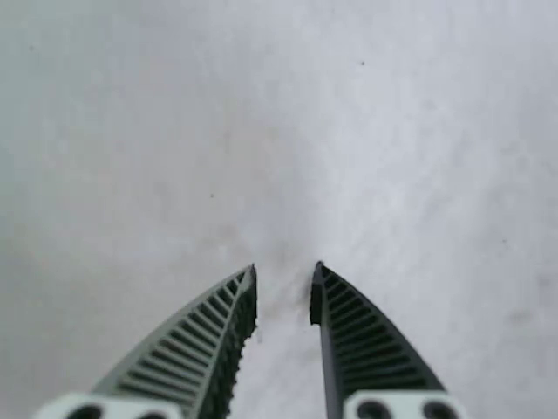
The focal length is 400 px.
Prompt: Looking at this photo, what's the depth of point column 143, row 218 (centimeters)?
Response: about 12.6 centimeters

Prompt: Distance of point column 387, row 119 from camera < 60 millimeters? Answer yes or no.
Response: no

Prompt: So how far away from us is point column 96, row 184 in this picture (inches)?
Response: about 4.9 inches

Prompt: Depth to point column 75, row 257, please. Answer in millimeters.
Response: about 129 millimeters

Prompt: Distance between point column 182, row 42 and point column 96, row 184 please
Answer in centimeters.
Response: about 5.1 centimeters

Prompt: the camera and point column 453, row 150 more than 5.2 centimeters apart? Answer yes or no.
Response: yes

